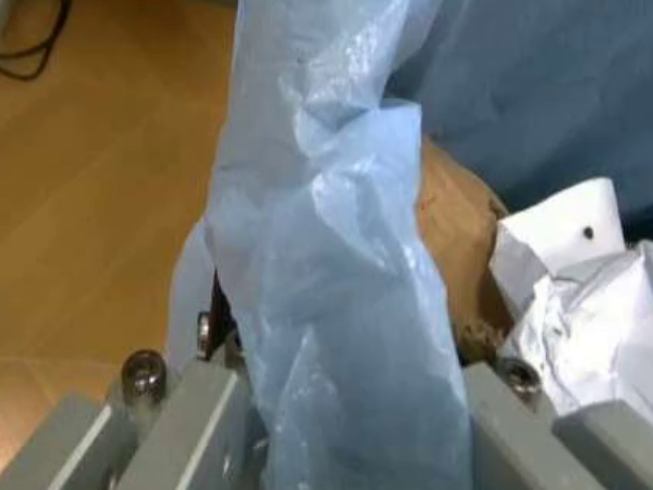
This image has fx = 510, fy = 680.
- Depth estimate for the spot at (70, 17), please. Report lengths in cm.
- 90.8 cm
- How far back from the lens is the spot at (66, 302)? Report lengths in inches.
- 30.5 in
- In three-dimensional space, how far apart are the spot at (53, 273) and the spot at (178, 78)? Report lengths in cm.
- 37.5 cm
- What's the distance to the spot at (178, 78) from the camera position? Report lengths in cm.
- 97.2 cm
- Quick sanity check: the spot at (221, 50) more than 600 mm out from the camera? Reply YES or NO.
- YES
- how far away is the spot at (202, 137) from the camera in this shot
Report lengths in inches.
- 37.8 in
